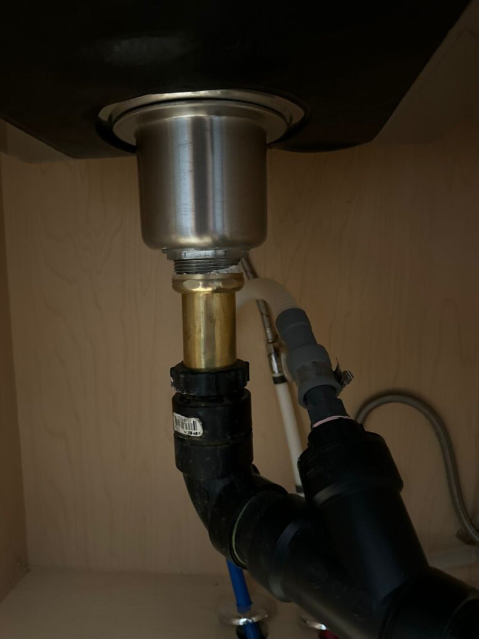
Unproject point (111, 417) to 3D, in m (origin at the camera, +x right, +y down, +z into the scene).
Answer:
(-0.22, 0.17, 0.90)

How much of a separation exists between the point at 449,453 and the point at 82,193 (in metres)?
0.72

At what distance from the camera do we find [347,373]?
57 cm

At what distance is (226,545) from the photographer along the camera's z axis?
1.69ft

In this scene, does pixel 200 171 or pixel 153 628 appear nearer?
pixel 200 171

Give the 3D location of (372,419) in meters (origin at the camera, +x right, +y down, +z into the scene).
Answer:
(0.22, 0.16, 0.85)

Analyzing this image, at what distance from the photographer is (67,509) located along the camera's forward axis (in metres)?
0.93

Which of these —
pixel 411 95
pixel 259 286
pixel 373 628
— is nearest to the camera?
pixel 373 628

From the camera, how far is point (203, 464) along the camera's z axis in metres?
0.53

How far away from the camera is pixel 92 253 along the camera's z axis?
33.9 inches

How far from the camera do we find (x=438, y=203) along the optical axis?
2.59 ft

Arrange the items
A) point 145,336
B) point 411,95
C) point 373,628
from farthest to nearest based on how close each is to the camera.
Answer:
point 145,336 > point 411,95 > point 373,628

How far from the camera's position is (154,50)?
1.16 feet

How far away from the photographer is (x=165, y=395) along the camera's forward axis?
880 mm

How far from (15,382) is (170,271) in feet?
1.12

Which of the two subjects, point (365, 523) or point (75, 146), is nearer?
point (365, 523)

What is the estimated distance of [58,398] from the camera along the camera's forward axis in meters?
0.90

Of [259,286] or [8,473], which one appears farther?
[8,473]

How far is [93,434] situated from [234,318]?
1.57 ft

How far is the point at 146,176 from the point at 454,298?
0.54 m

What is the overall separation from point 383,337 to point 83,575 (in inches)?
26.6

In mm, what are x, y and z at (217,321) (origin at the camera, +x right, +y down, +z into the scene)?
(-22, 2, 532)

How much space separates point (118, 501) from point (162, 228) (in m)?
0.62
